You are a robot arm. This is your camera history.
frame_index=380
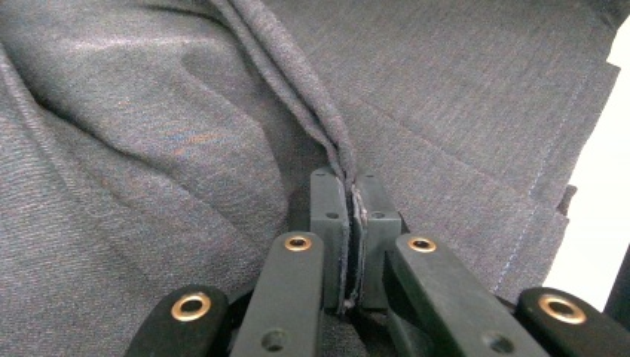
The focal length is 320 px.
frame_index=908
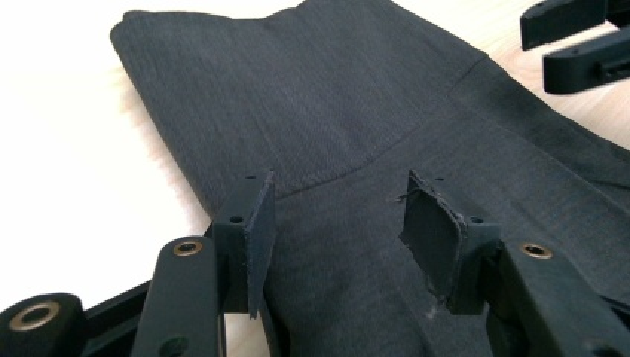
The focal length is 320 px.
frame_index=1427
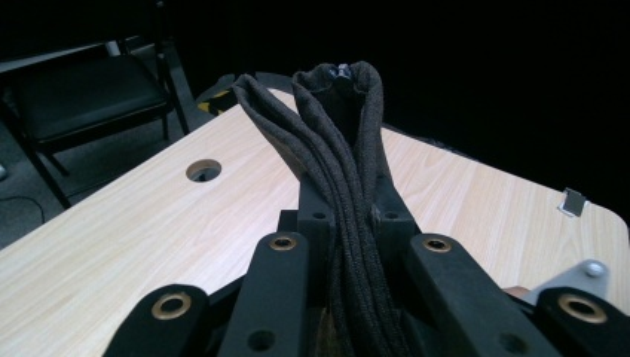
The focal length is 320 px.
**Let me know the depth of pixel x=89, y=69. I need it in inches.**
44.2 in

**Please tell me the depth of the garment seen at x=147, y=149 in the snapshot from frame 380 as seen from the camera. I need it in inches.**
3.9 in

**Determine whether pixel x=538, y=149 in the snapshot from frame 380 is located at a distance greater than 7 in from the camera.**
no

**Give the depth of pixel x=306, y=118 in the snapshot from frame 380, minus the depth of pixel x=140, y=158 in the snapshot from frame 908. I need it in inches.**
-1.8 in

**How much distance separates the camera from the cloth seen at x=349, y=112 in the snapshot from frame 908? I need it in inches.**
7.8 in

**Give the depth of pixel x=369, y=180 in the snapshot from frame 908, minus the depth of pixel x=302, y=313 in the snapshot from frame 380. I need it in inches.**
4.8 in

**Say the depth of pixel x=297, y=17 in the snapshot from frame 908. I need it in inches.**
9.3 in

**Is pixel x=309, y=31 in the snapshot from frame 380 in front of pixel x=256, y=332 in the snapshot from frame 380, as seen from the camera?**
no

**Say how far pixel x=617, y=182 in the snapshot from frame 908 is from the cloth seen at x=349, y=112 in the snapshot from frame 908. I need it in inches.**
6.7 in

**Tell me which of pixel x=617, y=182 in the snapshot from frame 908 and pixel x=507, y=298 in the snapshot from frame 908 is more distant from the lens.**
pixel x=617, y=182 in the snapshot from frame 908

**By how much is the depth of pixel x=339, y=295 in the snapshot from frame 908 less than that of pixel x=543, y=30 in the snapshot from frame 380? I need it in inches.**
1.3 in

